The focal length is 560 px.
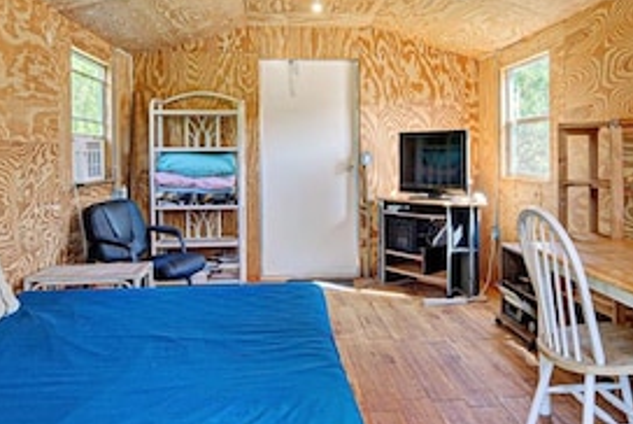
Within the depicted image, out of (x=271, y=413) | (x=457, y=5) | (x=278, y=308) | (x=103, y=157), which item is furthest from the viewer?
(x=103, y=157)

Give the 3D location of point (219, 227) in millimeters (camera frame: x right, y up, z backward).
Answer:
(-879, -100, -5410)

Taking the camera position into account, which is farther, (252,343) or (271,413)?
(252,343)

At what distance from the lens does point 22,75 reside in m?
3.13

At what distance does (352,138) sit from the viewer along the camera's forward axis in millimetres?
5526

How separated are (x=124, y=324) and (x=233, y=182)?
2.79 meters

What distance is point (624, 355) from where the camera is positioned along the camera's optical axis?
6.85 feet

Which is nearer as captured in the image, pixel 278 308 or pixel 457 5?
pixel 278 308

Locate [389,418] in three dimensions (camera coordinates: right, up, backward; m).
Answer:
(0.35, -0.92, -2.72)

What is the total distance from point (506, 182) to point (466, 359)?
2.07 m

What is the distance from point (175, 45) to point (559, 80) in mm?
3421

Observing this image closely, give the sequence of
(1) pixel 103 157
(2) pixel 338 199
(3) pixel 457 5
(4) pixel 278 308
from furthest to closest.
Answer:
(2) pixel 338 199, (1) pixel 103 157, (3) pixel 457 5, (4) pixel 278 308

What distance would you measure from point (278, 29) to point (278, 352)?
395 centimetres

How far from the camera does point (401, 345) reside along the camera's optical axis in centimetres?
367

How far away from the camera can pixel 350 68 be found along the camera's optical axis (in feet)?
17.7

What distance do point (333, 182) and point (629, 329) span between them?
3514 mm

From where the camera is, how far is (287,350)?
205 centimetres

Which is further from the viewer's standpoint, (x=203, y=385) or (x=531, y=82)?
(x=531, y=82)

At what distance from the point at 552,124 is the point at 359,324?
6.59 ft

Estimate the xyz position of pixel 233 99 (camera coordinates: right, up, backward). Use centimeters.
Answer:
(-75, 108, -520)

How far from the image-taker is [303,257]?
562 centimetres

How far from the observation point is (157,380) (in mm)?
1856

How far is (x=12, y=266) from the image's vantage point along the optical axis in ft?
10.5
